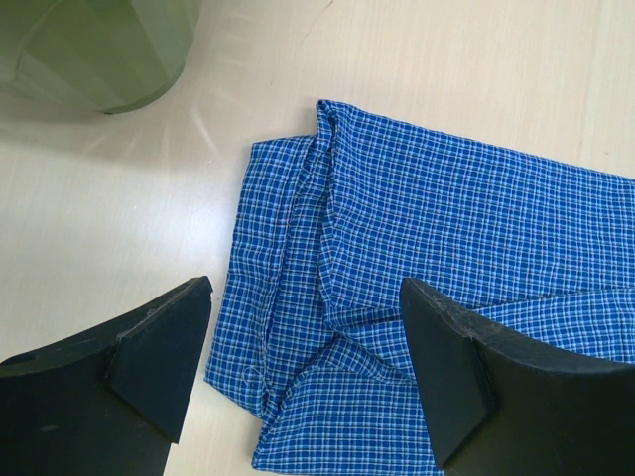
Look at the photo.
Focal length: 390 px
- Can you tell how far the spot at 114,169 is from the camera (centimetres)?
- 25.7cm
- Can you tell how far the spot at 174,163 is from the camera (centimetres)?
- 26.2cm
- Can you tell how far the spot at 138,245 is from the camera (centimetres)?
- 25.6cm
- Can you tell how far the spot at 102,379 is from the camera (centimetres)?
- 7.7cm
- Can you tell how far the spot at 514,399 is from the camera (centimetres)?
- 6.3cm
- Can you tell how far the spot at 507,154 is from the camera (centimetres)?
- 28.2cm
